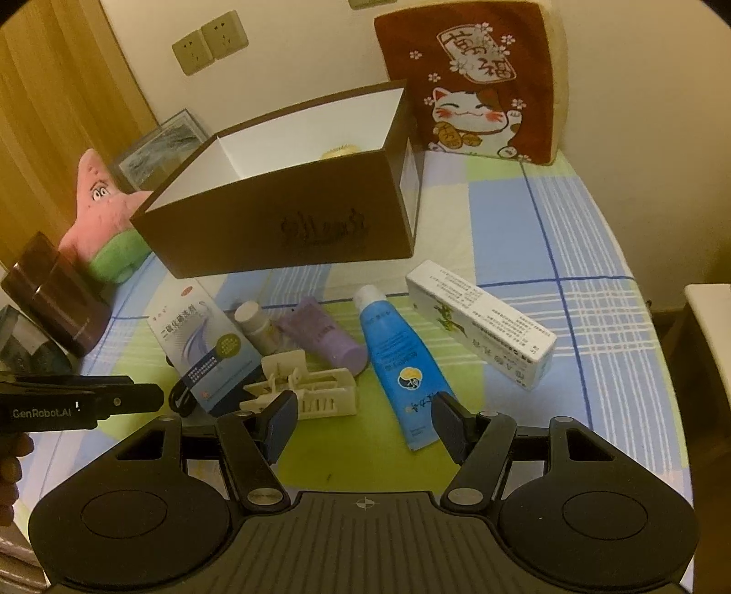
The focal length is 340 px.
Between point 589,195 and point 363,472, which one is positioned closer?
point 363,472

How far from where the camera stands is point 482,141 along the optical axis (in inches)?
15.76

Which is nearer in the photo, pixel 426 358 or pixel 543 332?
pixel 543 332

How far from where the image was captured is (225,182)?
0.53m

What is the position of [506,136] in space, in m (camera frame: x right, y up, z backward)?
(0.183, 0.233, -0.371)

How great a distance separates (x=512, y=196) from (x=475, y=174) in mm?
68

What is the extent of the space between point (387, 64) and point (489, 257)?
12.45 inches

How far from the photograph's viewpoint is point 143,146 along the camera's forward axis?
54.3 centimetres

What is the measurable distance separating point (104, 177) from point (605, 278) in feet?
2.45

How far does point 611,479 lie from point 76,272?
61.2 cm

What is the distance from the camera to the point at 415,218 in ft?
1.15

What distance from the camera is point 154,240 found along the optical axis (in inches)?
14.82

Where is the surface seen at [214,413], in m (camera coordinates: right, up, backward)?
(-0.118, -0.077, -0.244)

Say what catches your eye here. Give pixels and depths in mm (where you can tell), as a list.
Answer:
- white clip (304,389)
- blue tube (398,361): 253 mm

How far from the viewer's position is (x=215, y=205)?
0.31 m

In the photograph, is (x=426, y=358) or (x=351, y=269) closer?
(x=426, y=358)

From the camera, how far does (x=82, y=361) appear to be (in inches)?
15.84

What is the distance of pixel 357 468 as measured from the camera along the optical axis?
0.22 metres
